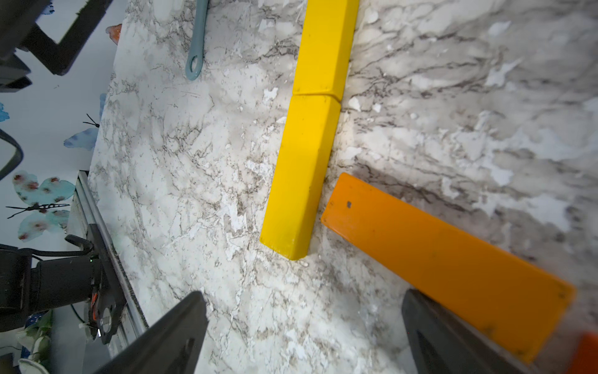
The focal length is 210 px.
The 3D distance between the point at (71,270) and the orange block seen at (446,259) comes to 43.9 cm.
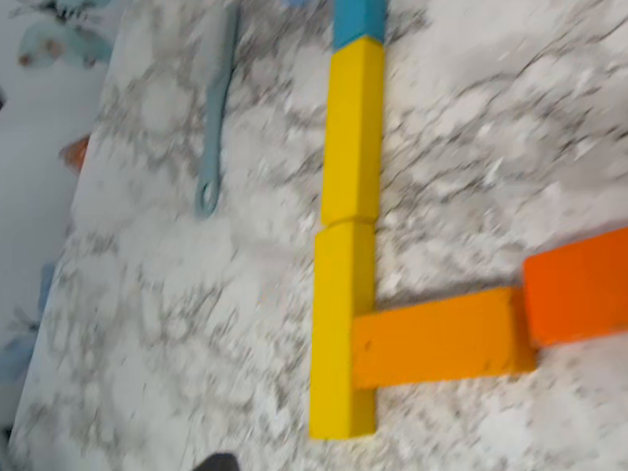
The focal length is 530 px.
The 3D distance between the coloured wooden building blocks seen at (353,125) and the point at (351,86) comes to 2.1 cm.
